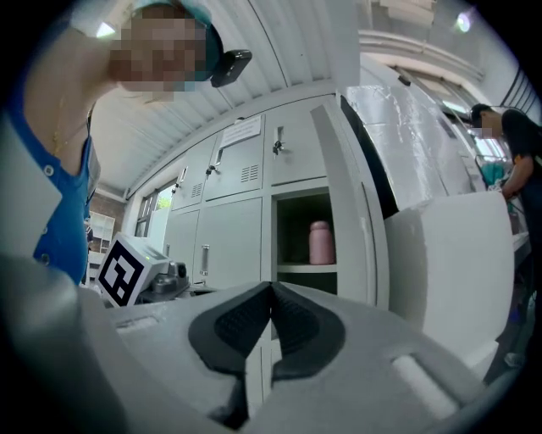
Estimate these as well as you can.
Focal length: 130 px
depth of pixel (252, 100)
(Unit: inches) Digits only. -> 49.7
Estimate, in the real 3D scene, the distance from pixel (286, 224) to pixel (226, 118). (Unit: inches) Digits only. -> 65.6
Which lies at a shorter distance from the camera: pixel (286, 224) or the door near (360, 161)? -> door near (360, 161)
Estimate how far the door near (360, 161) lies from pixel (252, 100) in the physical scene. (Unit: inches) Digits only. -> 66.5
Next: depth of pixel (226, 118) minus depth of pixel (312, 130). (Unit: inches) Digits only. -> 37.1
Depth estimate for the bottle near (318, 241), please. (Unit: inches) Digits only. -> 14.9
